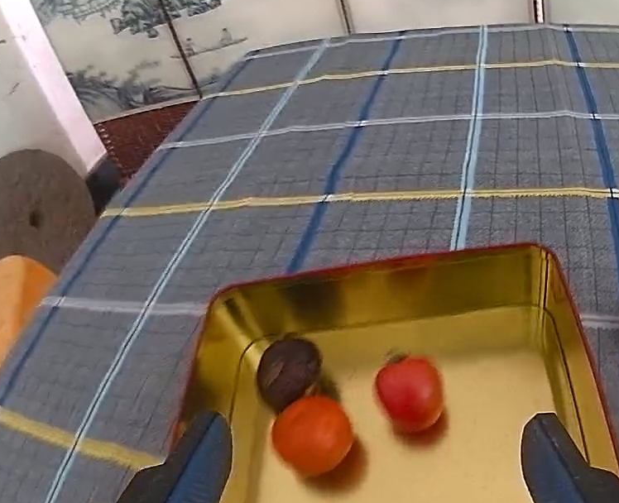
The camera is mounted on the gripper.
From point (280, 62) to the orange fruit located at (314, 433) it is 533mm.
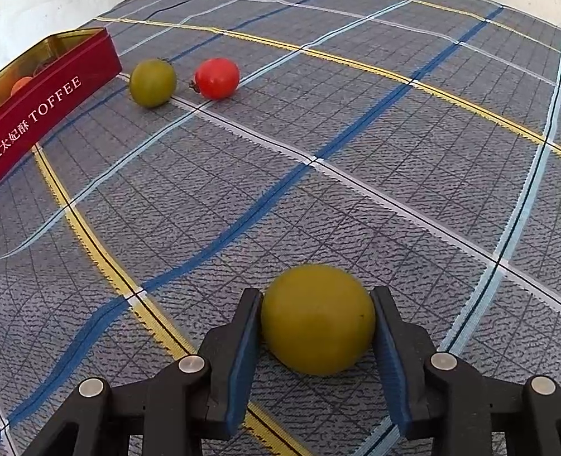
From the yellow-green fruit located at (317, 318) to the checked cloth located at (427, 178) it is 105mm.
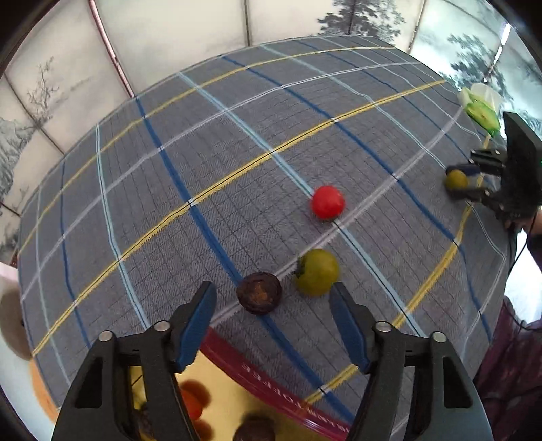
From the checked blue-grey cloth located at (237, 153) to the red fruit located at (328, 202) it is 120mm.
